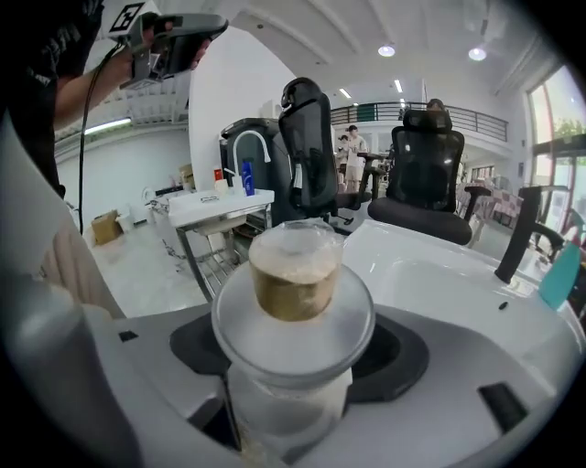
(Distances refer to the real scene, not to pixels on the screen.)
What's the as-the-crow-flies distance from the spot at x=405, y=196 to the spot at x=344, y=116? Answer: 629.4 centimetres
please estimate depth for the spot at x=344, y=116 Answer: 471.3 centimetres
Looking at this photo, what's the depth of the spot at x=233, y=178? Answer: 78.9 centimetres
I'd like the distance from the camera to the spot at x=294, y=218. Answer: 140.2 centimetres
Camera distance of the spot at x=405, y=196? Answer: 81.1 centimetres
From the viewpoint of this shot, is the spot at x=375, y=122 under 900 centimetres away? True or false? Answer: true
